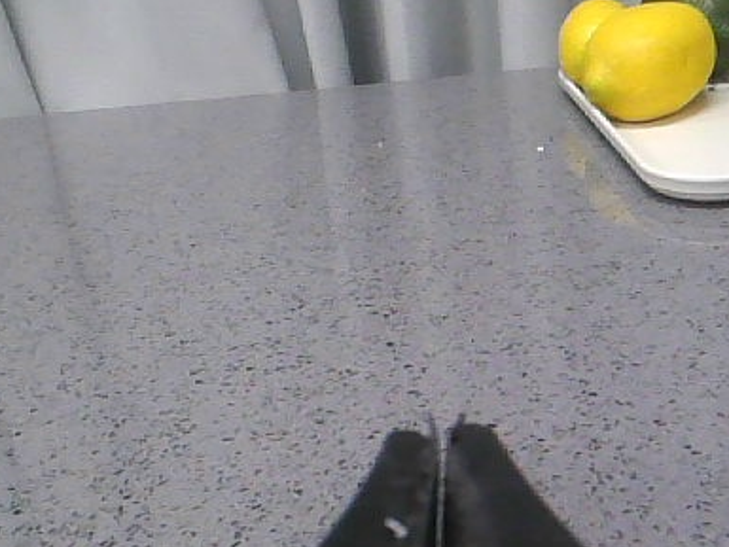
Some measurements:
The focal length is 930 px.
1. Could you check if point column 599, row 222 is closer to the camera than 22 cm?
No
2. Is point column 44, row 129 nearer to the point the photo was taken from than point column 91, row 417?
No
3. Give the range difference of point column 347, row 211 relative to point column 31, row 352.
Roughly 9.4 cm
